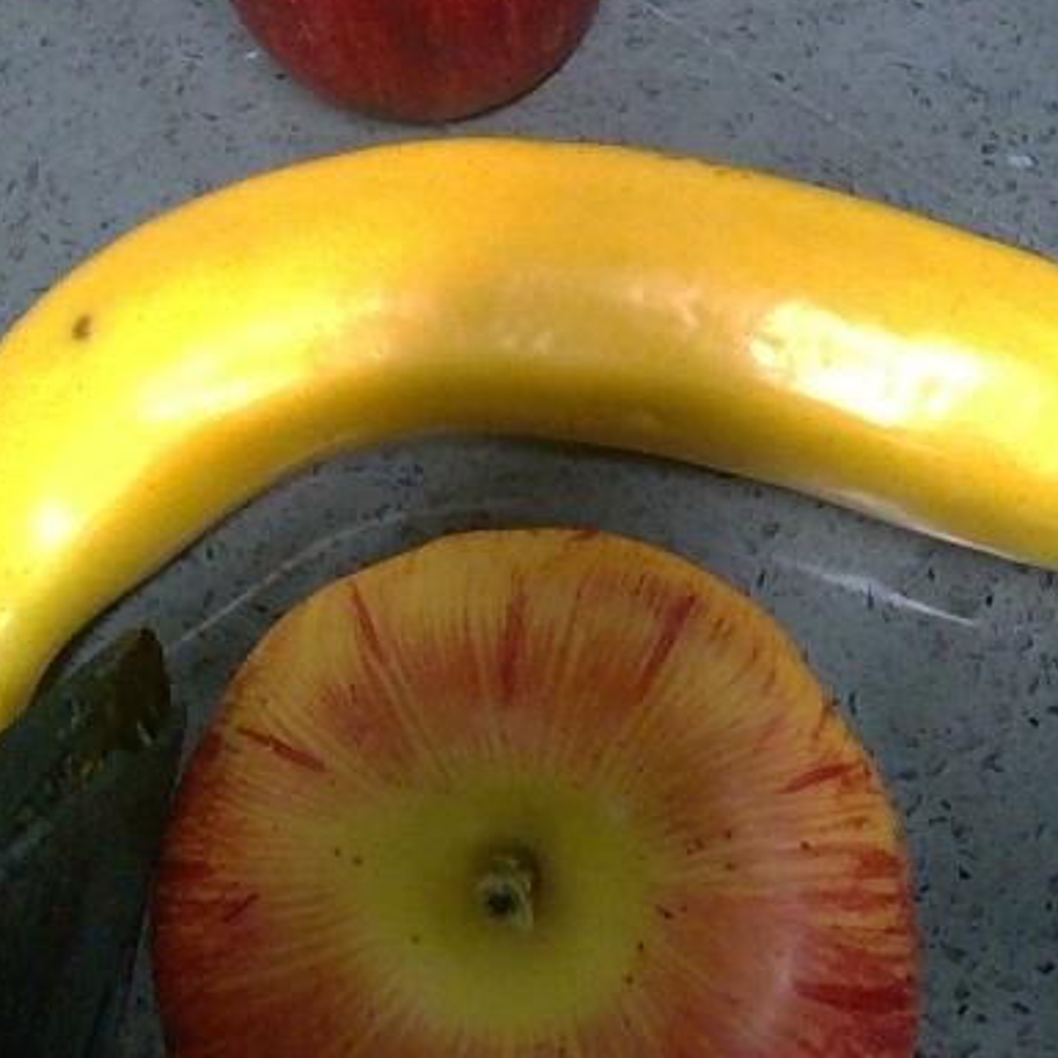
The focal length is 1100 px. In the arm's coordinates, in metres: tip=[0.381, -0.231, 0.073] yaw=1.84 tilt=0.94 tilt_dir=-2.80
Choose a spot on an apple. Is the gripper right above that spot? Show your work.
Apple: at (526, 795)
Spot straight below the gripper: (607, 646)
Error right in the image ≈ -0.007 m
Error up in the image ≈ -0.015 m
Image right, in the arm's axes = (cos(yaw), sin(yaw)) = (cos(1.84), sin(1.84)) = (-0.266, 0.964)
Image up, in the arm's axes = (-sin(yaw), cos(yaw)) = (-0.964, -0.266)
Move = error right * image right + error up * image up = -0.007 * (-0.266, 0.964) + (-0.015) * (-0.964, -0.266) = (0.016, -0.003) m
New position = tip + move = (0.381, -0.231) + (0.016, -0.003) = (0.397, -0.234) m
Length of the move = sqrt(0.016^2 + (-0.003)^2) = 0.016 m
Lined up (within 0.02 m)? 0.016 < 0.02, so yes
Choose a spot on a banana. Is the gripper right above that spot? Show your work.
Banana: at (861, 355)
Spot straight below the gripper: (607, 646)
Error right in the image ≈ 0.032 m
Error up in the image ≈ 0.039 m
Image right, in the arm's axes = (cos(yaw), sin(yaw)) = (cos(1.84), sin(1.84)) = (-0.266, 0.964)
Image up, in the arm's axes = (-sin(yaw), cos(yaw)) = (-0.964, -0.266)
Move = error right * image right + error up * image up = 0.032 * (-0.266, 0.964) + 0.039 * (-0.964, -0.266) = (-0.046, 0.020) m
New position = tip + move = (0.381, -0.231) + (-0.046, 0.020) = (0.335, -0.211) m
Length of the move = sqrt((-0.046)^2 + 0.020^2) = 0.050 m
Lined up (within 0.02 m)? 0.050 >= 0.02, so no
